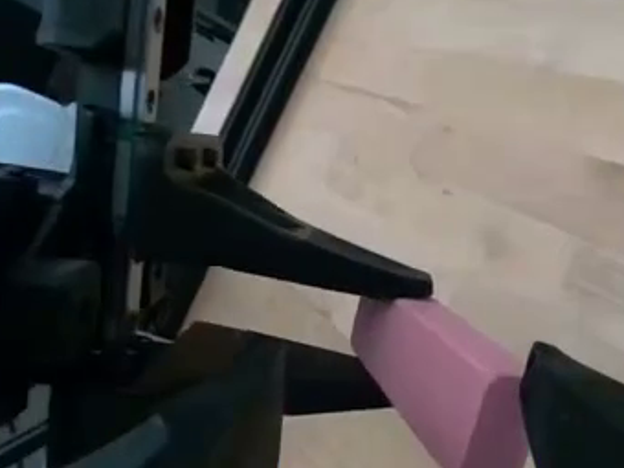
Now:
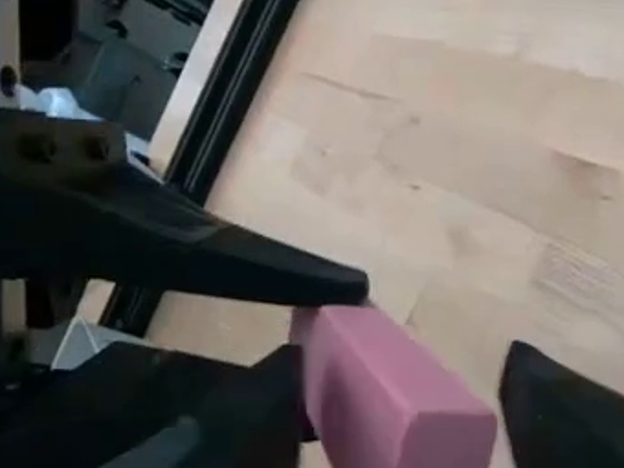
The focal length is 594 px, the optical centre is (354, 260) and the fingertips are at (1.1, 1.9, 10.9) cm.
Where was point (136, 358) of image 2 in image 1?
[220, 335]
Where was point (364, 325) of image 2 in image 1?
[433, 315]
